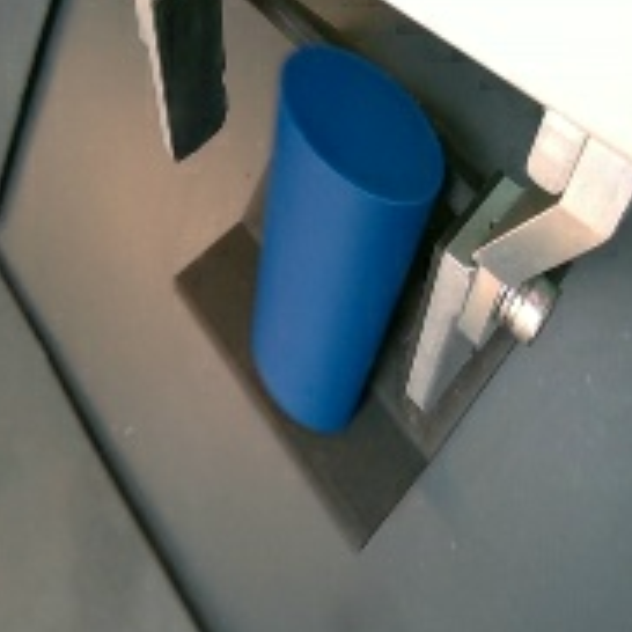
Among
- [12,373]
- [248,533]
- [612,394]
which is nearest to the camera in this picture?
[612,394]

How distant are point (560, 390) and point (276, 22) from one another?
141 millimetres

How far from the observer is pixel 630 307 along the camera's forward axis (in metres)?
0.193

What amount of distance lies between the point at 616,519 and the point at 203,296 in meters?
0.173

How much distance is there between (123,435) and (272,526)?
4.31 inches

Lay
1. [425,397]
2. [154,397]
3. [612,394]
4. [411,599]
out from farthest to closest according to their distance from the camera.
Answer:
[154,397] > [411,599] > [612,394] > [425,397]

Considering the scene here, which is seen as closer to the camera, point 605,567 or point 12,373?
point 605,567

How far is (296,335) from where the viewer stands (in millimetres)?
185

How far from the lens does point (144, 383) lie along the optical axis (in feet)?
1.008

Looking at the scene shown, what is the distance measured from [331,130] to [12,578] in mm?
271

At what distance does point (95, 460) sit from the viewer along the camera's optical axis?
0.316m

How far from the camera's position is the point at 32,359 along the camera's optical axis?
0.337 meters

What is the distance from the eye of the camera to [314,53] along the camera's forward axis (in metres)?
0.159

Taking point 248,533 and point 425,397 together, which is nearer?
point 425,397

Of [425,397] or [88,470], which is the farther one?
[88,470]

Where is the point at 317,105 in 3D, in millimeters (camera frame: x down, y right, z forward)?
(-43, 0, 149)

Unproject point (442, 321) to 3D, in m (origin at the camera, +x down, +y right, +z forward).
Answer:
(0.001, 0.027, 0.118)

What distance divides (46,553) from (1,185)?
19.3cm

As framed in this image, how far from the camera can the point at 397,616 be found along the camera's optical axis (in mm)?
241

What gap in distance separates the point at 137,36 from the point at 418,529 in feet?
0.781

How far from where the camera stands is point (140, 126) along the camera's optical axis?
29.5 cm

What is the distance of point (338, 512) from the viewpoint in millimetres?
209

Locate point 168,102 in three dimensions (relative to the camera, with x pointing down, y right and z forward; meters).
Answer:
(-0.044, -0.041, 0.148)
